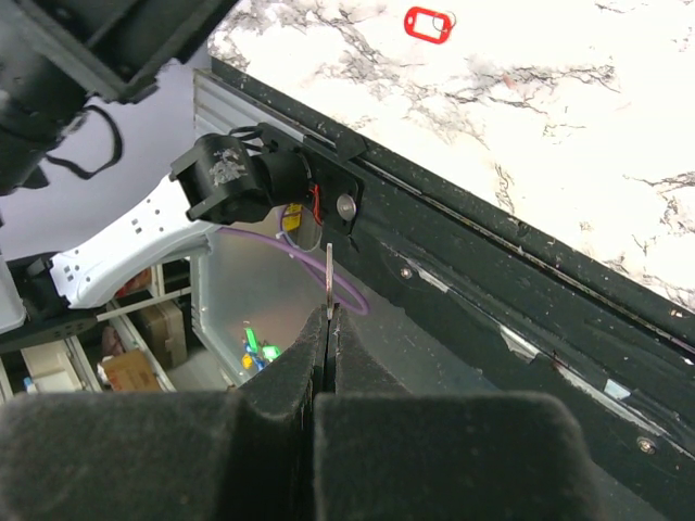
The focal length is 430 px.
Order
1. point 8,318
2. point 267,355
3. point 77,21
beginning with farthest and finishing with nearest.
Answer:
point 267,355, point 8,318, point 77,21

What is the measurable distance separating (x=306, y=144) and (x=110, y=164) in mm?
346

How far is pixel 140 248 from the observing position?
44.6cm

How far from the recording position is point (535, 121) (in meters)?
0.307

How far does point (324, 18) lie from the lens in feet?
1.417

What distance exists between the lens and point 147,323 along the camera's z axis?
2.530 metres

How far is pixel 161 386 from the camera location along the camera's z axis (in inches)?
86.57

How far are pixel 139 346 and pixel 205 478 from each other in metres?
2.662

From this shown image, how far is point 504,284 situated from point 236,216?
10.62 inches

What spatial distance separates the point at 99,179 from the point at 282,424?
0.730 m

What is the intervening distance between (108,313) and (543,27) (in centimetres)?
266.2

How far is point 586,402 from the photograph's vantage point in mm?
336

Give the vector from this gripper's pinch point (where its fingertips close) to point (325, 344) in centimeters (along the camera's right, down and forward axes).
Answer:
(0.0, 0.1, -4.1)

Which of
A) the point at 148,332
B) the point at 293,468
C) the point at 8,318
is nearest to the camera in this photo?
the point at 293,468

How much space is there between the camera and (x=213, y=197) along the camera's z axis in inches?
16.07

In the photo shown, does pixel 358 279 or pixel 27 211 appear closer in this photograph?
pixel 358 279

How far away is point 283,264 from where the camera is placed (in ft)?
2.039

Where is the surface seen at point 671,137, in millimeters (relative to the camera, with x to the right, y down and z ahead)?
(192, -75, 252)

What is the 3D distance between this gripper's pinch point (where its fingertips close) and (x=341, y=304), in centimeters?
39.4

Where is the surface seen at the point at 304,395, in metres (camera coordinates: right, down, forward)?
(-0.008, 0.024, 0.076)

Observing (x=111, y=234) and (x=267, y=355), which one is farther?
(x=267, y=355)

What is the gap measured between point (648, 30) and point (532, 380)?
0.877ft

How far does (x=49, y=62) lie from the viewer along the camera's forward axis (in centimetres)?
21.5

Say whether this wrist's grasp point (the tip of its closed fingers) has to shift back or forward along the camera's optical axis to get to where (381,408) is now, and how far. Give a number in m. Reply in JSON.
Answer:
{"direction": "back", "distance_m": 0.116}

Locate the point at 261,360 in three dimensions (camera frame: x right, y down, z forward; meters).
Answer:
(-0.160, 0.175, 0.761)

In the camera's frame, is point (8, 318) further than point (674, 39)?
Yes

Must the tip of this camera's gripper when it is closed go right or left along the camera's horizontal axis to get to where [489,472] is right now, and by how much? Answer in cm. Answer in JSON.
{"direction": "right", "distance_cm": 1.6}
